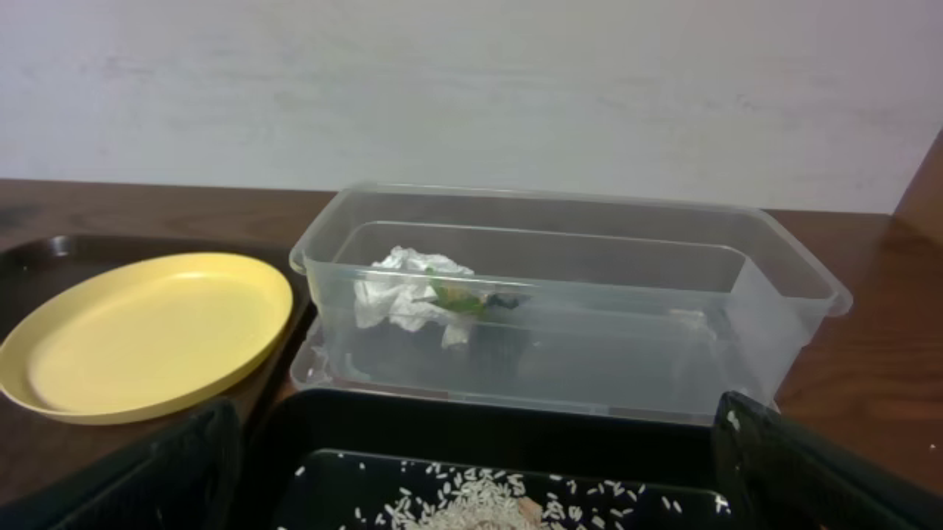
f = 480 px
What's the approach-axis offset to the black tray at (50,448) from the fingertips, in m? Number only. 0.130
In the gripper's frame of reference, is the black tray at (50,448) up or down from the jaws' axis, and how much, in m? down by 0.139
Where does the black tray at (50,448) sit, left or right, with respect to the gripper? left
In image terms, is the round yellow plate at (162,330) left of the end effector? Yes.
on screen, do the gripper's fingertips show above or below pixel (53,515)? Above.
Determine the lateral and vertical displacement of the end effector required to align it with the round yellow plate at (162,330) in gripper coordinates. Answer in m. left by 0.235, down by 0.127
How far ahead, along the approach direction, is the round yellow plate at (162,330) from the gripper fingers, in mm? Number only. 236
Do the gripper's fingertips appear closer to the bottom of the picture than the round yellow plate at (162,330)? Yes.
